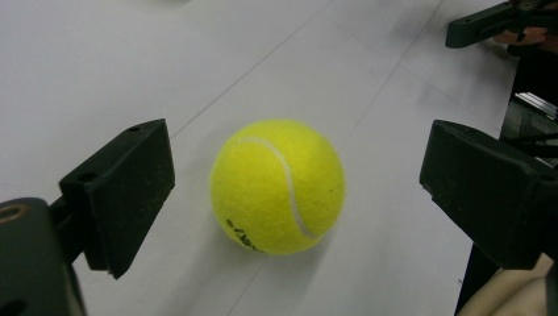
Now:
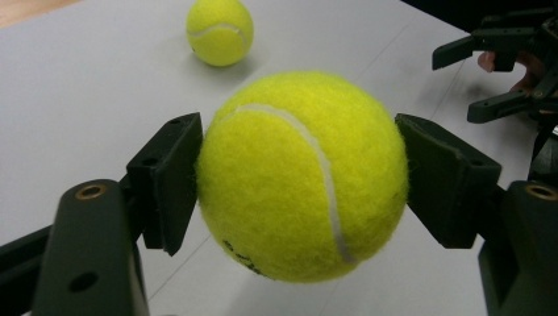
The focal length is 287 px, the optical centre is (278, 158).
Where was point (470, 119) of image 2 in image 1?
[449, 43]
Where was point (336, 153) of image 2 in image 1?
moved
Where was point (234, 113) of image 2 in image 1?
moved
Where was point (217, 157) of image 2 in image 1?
moved
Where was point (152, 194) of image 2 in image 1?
on the gripper
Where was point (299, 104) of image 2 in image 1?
moved
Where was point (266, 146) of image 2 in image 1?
moved
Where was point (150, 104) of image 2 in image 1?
[72, 16]
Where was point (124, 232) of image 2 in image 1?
on the gripper
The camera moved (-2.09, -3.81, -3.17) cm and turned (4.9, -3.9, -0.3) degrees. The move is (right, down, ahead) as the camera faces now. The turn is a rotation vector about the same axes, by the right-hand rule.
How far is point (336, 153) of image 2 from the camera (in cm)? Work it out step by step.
In image 1: it moved, so can't triangulate
Depth by eye ≈ 7.6 cm
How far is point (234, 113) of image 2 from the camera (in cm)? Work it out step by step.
In image 1: it moved, so can't triangulate
Depth by eye ≈ 8.5 cm
